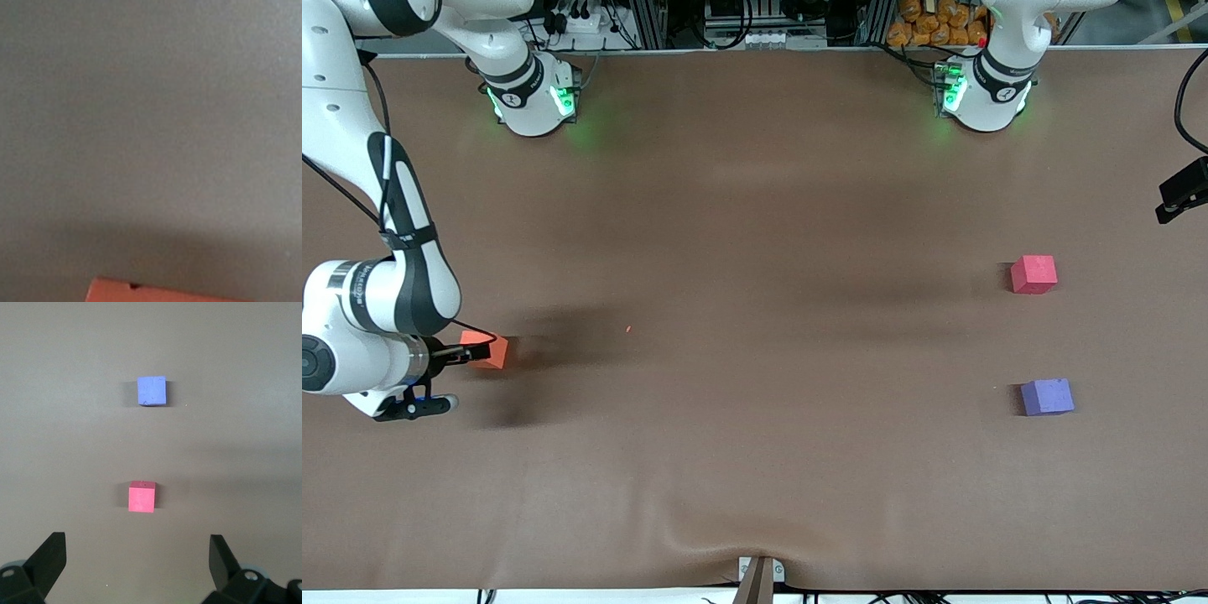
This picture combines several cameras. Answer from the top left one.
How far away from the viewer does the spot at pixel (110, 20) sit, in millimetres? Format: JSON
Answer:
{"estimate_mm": 202}
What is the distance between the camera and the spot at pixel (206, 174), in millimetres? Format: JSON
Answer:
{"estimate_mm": 213}
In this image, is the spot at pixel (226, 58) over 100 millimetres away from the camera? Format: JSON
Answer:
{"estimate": true}
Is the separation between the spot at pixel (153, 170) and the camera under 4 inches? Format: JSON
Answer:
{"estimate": false}
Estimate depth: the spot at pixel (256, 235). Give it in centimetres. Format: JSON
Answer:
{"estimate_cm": 21.7}
